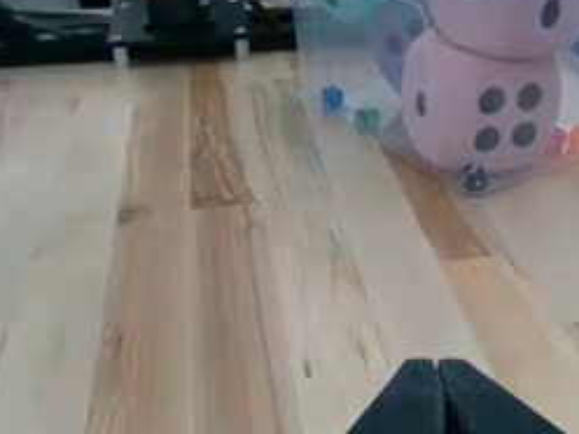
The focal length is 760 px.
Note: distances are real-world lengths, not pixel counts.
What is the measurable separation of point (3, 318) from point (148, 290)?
7.0 cm

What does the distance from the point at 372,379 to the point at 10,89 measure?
0.459 m

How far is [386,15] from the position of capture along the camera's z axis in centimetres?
47.9

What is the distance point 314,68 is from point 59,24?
0.278m

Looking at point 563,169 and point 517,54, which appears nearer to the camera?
point 517,54

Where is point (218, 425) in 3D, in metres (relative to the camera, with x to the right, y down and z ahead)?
(-0.028, 0.086, 0.313)

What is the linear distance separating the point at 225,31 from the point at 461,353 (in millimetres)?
454

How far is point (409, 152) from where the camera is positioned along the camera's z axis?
1.683 ft

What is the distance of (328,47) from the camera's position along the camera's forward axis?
0.560 metres

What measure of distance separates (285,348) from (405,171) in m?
0.193

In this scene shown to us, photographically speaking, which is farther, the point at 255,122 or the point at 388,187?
the point at 255,122

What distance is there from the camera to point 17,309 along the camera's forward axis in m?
0.390

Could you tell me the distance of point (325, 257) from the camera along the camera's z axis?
1.369 feet

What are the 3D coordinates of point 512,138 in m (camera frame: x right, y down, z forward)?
(0.141, -0.049, 0.469)

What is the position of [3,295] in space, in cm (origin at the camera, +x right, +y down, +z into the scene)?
(-14.5, 4.1, 40.1)

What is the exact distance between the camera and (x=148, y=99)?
2.068 feet

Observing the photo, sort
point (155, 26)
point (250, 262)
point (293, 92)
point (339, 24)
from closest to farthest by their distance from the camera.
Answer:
1. point (250, 262)
2. point (339, 24)
3. point (293, 92)
4. point (155, 26)

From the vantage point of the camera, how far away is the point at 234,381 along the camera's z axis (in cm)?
33.5

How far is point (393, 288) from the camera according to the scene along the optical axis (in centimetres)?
39.0

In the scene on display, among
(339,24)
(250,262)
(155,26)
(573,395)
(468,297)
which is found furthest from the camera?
(155,26)

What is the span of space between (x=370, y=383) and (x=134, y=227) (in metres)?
0.190

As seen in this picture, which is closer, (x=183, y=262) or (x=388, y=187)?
(x=183, y=262)

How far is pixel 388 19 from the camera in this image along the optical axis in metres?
0.480
